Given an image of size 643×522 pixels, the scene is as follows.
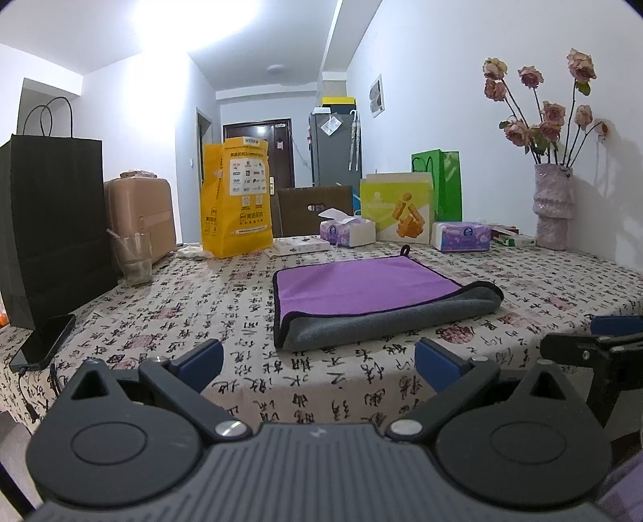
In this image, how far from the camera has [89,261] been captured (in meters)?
0.465

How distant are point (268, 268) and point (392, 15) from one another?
2.287 meters

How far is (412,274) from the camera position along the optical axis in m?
0.521

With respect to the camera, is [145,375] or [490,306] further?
[490,306]

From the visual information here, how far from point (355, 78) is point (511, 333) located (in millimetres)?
3625

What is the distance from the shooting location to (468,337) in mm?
299

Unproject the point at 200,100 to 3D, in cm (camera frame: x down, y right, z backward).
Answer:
(-228.9, -163.8, -343.0)

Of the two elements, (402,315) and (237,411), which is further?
(402,315)

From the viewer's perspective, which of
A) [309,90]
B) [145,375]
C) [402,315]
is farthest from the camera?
[309,90]

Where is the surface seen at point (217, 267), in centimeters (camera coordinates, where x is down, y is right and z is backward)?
(-0.1, -23.8, -67.0)

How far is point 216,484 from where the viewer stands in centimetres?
4.1

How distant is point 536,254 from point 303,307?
623 millimetres

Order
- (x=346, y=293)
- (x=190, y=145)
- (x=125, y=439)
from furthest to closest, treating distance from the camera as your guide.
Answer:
1. (x=190, y=145)
2. (x=346, y=293)
3. (x=125, y=439)

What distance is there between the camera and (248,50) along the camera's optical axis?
116.18 inches

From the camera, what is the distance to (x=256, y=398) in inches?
9.56

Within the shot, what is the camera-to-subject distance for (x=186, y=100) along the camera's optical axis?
291.7 cm

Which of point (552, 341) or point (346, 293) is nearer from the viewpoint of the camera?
point (552, 341)

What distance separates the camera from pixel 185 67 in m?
2.729

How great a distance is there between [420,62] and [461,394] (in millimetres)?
2008

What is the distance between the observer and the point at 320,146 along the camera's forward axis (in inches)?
130.51

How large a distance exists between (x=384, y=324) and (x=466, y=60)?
1.393 meters

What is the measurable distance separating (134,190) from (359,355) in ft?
2.019

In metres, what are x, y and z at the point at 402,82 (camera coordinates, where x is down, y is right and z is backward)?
(-1.345, 0.599, -1.817)
